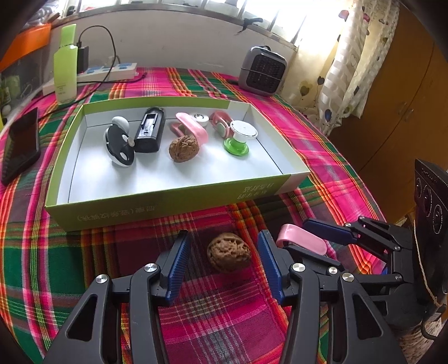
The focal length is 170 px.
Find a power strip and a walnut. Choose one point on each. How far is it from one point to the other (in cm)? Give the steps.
Power strip: pixel (123, 71), depth ≈ 26.3 cm
Walnut: pixel (229, 254), depth ≈ 10.4 cm
Difference in the image plane ≈ 37.5 cm
Depth difference = 26.3 - 10.4 = 15.9 cm
Distance = sqrt(difference in the image plane^2 + depth difference^2) = sqrt(37.5^2 + 15.9^2) = 40.7 cm
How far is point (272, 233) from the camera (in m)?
0.154
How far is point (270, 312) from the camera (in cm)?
10.6
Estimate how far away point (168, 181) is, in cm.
15.3
